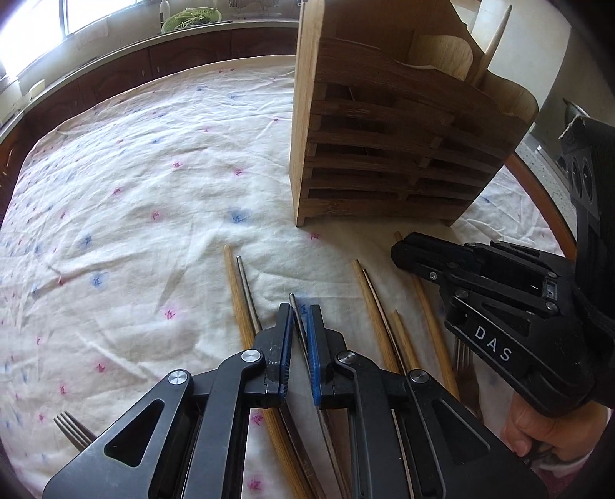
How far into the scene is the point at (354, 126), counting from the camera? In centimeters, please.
9.5
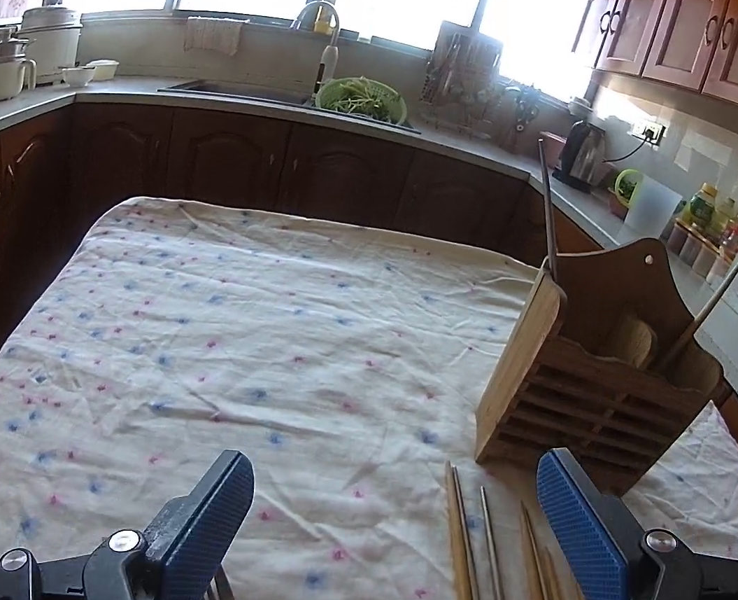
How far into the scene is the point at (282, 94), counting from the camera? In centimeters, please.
143.2
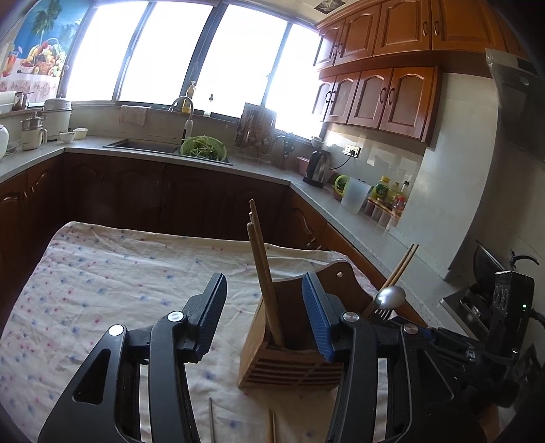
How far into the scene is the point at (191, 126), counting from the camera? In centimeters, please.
133.1
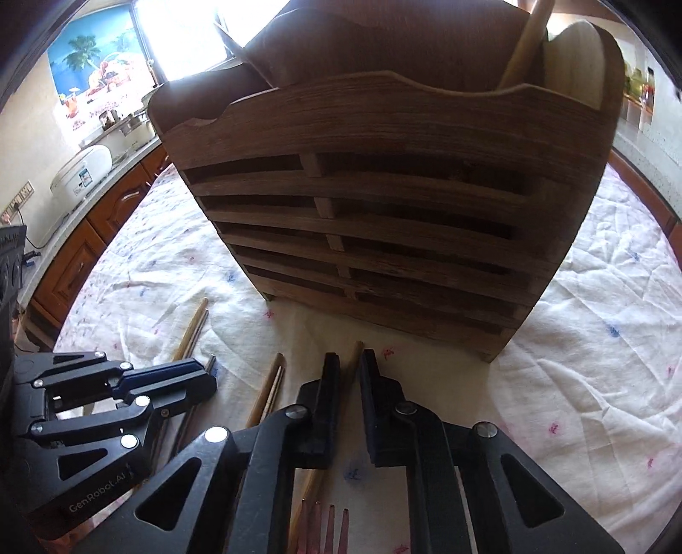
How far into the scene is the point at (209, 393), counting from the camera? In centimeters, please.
12.6
